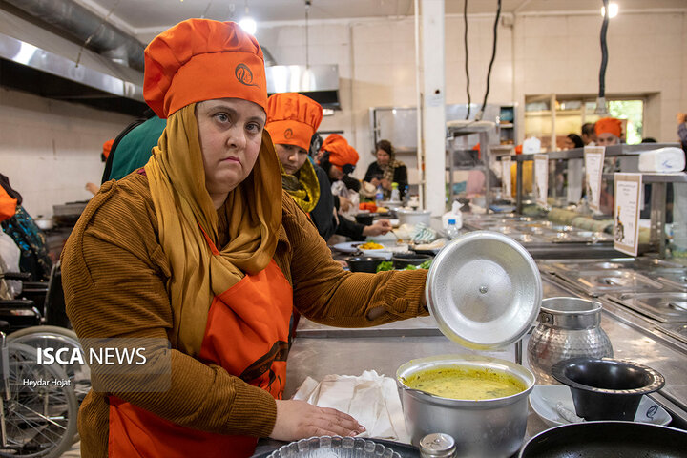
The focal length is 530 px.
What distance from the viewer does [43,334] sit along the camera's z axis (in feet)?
9.57

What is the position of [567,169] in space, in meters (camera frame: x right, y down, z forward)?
(1.61, -0.43, 3.86)

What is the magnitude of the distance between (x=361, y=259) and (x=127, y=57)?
556cm

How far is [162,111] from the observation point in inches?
52.3

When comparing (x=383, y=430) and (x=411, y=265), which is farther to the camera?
(x=411, y=265)

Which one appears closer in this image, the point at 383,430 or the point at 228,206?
the point at 383,430

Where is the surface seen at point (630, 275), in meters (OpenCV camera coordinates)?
(1.16, 0.19, 2.16)

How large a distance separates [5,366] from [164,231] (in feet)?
7.83

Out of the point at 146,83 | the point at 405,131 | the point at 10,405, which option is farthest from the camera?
the point at 405,131

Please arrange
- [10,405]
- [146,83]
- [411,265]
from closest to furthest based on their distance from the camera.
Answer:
[146,83]
[411,265]
[10,405]

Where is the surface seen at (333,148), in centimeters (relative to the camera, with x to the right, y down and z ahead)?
(-10, -80, 529)

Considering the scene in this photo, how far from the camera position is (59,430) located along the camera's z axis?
9.99ft

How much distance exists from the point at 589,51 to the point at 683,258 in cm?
759

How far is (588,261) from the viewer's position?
2455 mm

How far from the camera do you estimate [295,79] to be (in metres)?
7.61

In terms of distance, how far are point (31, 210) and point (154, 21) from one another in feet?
12.6

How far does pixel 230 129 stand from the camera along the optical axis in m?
1.17

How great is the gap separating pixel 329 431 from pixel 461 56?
8.52m

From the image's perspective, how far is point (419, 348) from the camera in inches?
58.6

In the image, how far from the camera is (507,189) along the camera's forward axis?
539cm

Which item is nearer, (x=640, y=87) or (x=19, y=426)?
(x=19, y=426)

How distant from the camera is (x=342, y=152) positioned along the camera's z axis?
528 cm

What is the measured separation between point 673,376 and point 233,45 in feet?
4.00
